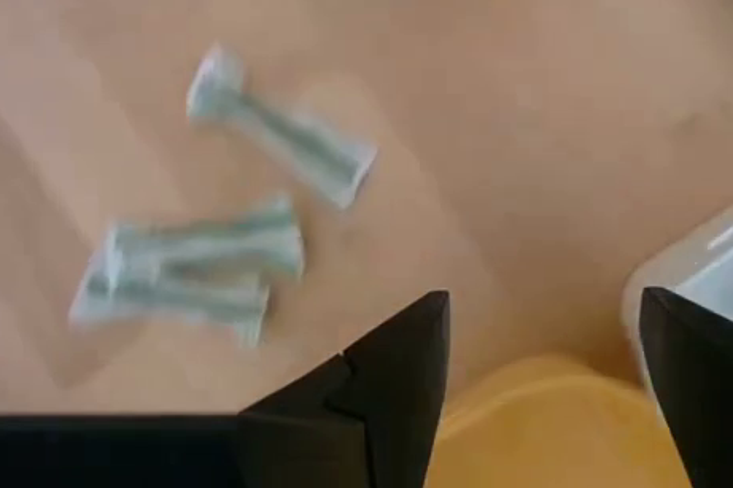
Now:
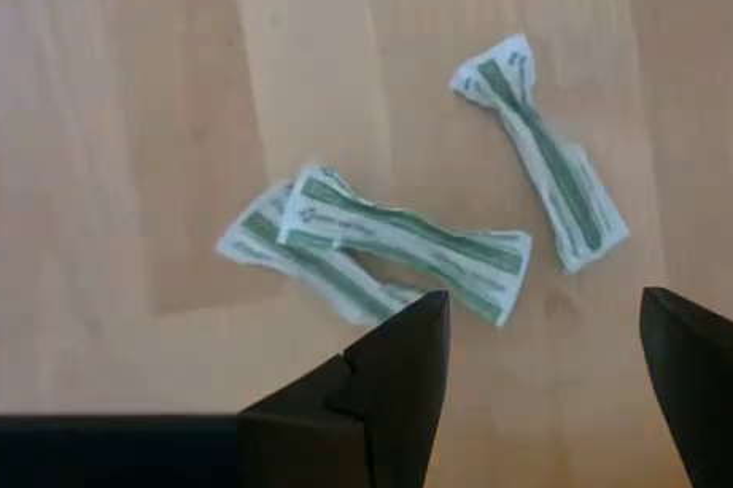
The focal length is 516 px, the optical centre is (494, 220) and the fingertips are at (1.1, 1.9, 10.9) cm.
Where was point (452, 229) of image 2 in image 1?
[233, 216]
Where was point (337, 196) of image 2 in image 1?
[143, 236]
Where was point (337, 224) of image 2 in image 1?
[151, 256]
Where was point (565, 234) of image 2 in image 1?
[323, 180]
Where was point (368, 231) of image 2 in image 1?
[174, 249]
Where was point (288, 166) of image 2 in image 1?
[98, 228]
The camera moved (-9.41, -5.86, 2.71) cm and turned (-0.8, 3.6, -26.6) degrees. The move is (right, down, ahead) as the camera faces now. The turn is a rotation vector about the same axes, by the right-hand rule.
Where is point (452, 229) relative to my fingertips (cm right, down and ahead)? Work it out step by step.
In image 1: (233, 216)
Lens distortion: small
Corrected for the turn = (233, 216) rotated by (0.8, -3.6, 26.6) degrees = (224, 81)
Parallax in x = 224 - 452 = -228 px
Pixels from centre = 224 - 494 = -270 px
Depth = (focal length * move right - pixels from centre * move ahead) / parallax = (516 * (-9.41) - (-270) * 2.71) / (-228) = (-4855.56 - (-731.7)) / (-228) = -4123.86 / (-228) = 18.1 cm
Right of the camera = (x - centre x) * depth / focal length = (452 - 494) * 18.1 / 516 = -1.5 cm
Down from the camera = (y - centre y) * depth / focal length = (229 - 220) * 18.1 / 516 = 0.3 cm
Offset = (right, down, depth) - fingertips = (-1.5, 0.3, 18.1) - (1.1, 1.9, 10.9) = (-2.6, -1.6, 7.2) cm
If I closed now, would that point be between the fingertips? no
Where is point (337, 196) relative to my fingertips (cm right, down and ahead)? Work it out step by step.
In image 1: (143, 236)
Lens distortion: small
Corrected for the turn = (143, 236) rotated by (0.8, -3.6, 26.6) degrees = (127, 56)
Parallax in x = 127 - 337 = -210 px
Pixels from centre = 127 - 494 = -367 px
Depth = (focal length * move right - pixels from centre * move ahead) / parallax = (516 * (-9.41) - (-367) * 2.71) / (-210) = (-4855.56 - (-994.57)) / (-210) = -3860.99 / (-210) = 18.4 cm
Right of the camera = (x - centre x) * depth / focal length = (337 - 494) * 18.4 / 516 = -5.6 cm
Down from the camera = (y - centre y) * depth / focal length = (196 - 220) * 18.4 / 516 = -0.9 cm
Offset = (right, down, depth) - fingertips = (-5.6, -0.9, 18.4) - (1.1, 1.9, 10.9) = (-6.7, -2.8, 7.5) cm
If I closed now, would that point be between the fingertips? no
